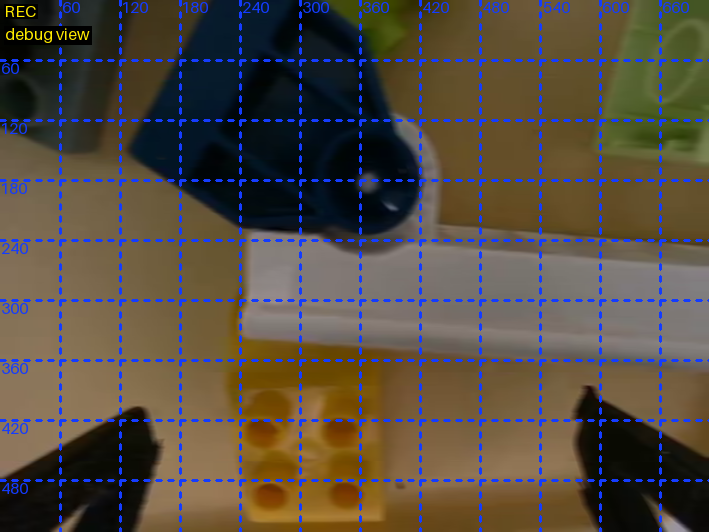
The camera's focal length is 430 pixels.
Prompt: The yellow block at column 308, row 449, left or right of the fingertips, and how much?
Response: left 1.3 cm

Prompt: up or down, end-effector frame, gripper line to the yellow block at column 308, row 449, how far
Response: down 0.5 cm

